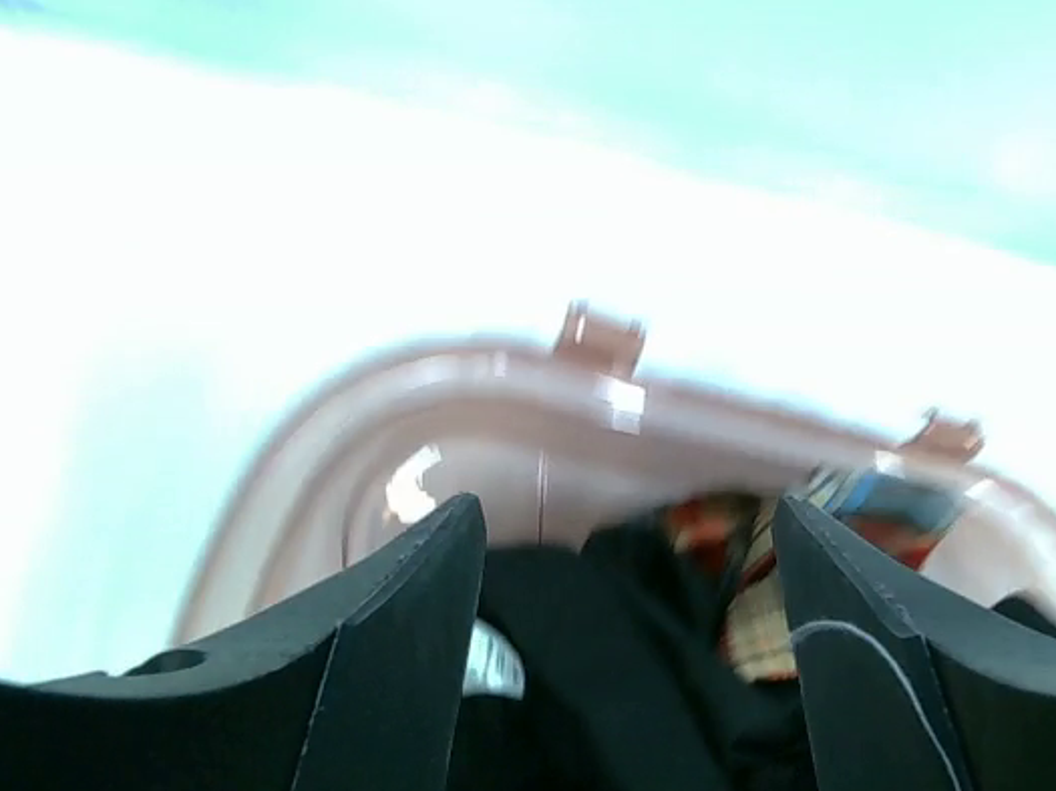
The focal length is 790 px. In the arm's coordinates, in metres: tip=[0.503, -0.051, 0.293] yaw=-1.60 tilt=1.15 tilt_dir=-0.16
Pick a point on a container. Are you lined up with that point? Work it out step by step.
Container: at (499, 383)
Going straight down, the gripper lands at: (509, 574)
Gap right in the image ≈ -0.004 m
Gap up in the image ≈ 0.084 m
Image right, in the arm's axes = (cos(yaw), sin(yaw)) = (cos(-1.60), sin(-1.60)) = (-0.029, -1.000)
Image up, in the arm's axes = (-sin(yaw), cos(yaw)) = (1.000, -0.029)
Move = gap right × image right + gap up × image up = -0.004 × (-0.029, -1.000) + 0.084 × (1.000, -0.029) = (0.084, 0.002) m
Target = tip + move = (0.503, -0.051) + (0.084, 0.002) = (0.587, -0.049) m
Distance to move = √(0.084² + 0.002²) = 0.084 m
Lined up (within 0.02 m)? 0.084 ≥ 0.02, so no
